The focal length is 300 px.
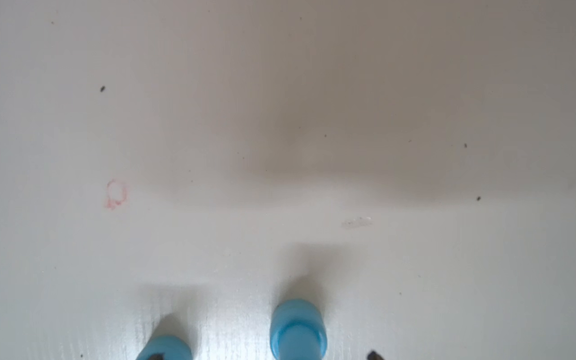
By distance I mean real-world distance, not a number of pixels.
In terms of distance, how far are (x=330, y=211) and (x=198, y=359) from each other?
9.6 cm

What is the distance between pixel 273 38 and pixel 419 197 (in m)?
0.091

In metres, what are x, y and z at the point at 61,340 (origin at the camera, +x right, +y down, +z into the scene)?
(-0.113, 0.075, 0.137)

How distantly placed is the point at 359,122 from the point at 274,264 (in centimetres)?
7.1

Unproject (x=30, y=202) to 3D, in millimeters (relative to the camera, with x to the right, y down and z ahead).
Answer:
(-118, 10, 129)

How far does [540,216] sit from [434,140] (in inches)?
2.36

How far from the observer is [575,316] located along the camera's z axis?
151mm

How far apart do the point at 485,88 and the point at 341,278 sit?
9.8cm

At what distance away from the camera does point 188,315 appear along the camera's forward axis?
140mm

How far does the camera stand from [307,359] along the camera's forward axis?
0.111 metres

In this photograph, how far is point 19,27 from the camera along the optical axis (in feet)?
0.399

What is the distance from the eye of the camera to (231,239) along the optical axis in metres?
0.137

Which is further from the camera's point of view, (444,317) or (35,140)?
(444,317)

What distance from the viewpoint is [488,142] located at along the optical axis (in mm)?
140

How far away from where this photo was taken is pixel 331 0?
130 millimetres

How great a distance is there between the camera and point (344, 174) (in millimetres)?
137

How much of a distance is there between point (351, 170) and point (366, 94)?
3.1cm

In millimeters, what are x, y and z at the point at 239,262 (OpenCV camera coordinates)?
(-23, 36, 139)

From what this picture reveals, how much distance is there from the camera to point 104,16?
0.406 feet
